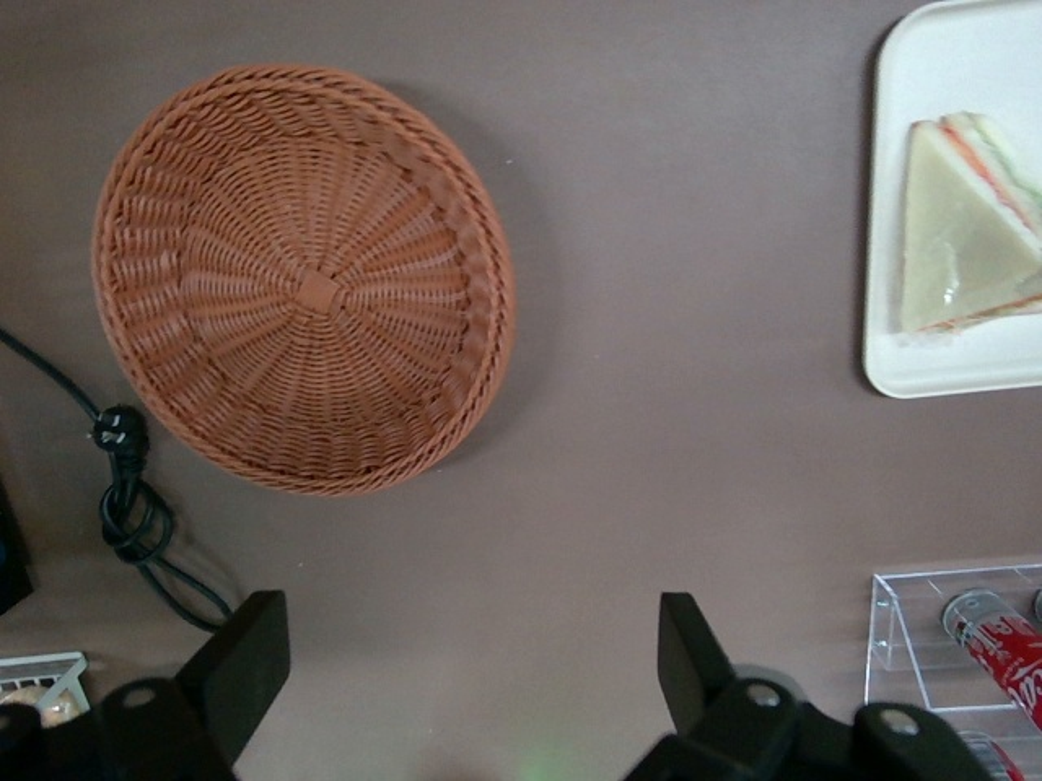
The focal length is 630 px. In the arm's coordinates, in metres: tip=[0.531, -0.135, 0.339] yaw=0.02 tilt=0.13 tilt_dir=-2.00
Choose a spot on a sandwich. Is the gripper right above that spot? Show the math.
Sandwich: at (971, 204)
Spot straight below the gripper: (531, 343)
Gap right in the image ≈ 0.298 m
Gap up in the image ≈ 0.099 m
Image right, in the arm's axes = (cos(yaw), sin(yaw)) = (cos(0.02), sin(0.02)) = (1.000, 0.020)
Image up, in the arm's axes = (-sin(yaw), cos(yaw)) = (-0.020, 1.000)
Move = gap right × image right + gap up × image up = 0.298 × (1.000, 0.020) + 0.099 × (-0.020, 1.000) = (0.296, 0.105) m
New position = tip + move = (0.531, -0.135) + (0.296, 0.105) = (0.827, -0.030) m
Length of the move = √(0.296² + 0.105²) = 0.314 m
Lined up (within 0.02 m)? 0.314 ≥ 0.02, so no
